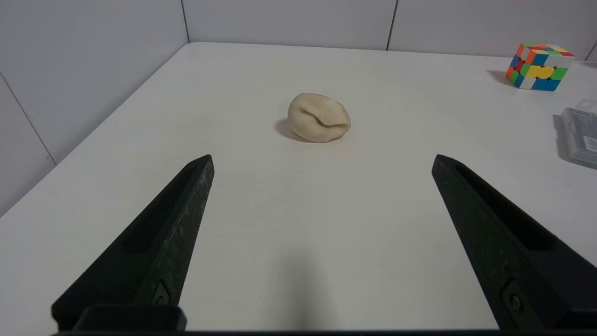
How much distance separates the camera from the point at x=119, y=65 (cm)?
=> 39.7
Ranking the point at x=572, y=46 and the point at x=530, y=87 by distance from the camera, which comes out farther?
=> point at x=572, y=46
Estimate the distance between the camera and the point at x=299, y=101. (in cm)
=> 32.0
